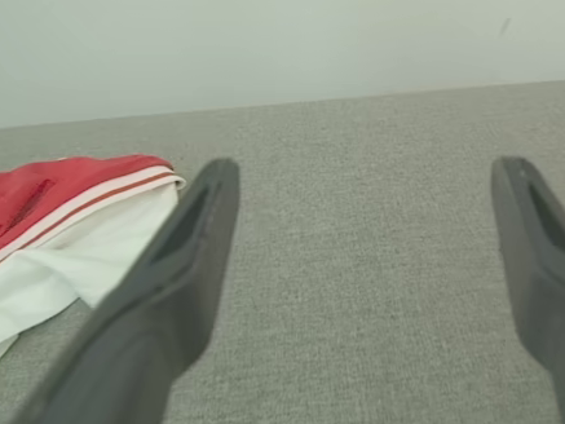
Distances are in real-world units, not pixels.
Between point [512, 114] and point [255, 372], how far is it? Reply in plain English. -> Measured point to point, point [255, 372] and point [512, 114] are 10.4 inches apart.
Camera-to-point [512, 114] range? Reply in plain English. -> The range from the camera to point [512, 114] is 16.1 inches.
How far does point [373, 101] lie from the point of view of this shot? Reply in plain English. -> Looking through the camera, point [373, 101] is about 17.7 inches away.
